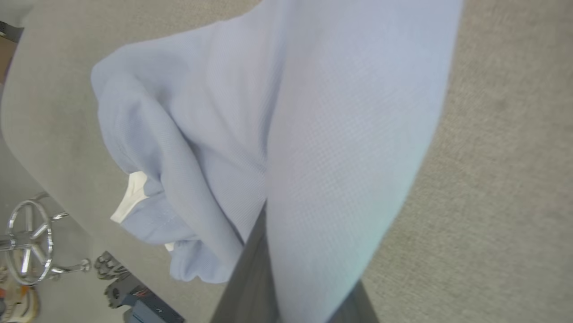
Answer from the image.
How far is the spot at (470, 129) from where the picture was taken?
About 13.0 cm.
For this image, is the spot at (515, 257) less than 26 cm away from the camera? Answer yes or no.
Yes.
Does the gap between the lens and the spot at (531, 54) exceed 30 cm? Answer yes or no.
No.
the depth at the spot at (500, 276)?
About 11.9 cm.
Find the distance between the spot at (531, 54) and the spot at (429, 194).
About 10.4 cm.
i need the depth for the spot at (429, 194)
About 13.3 cm.
